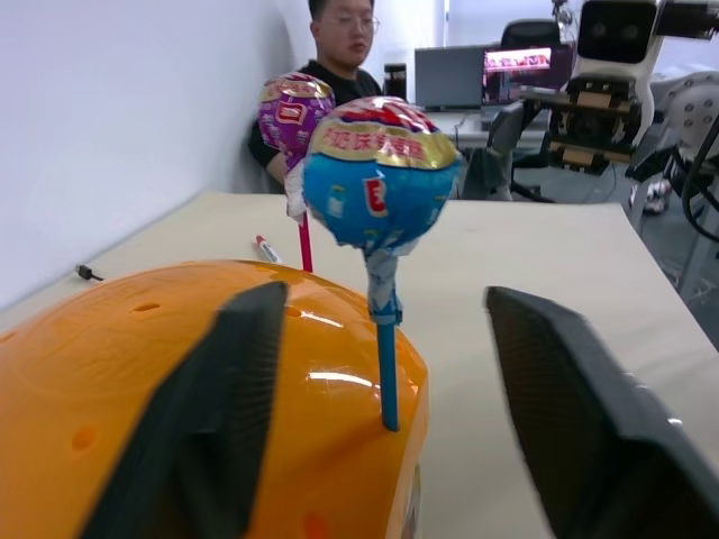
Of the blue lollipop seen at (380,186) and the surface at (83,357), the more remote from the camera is the surface at (83,357).
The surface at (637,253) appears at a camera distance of 0.583 metres.
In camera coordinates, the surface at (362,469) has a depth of 0.116 metres.
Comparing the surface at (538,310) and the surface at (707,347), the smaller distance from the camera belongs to the surface at (538,310).
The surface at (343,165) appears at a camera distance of 0.095 metres.
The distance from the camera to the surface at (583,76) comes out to 0.285 metres.
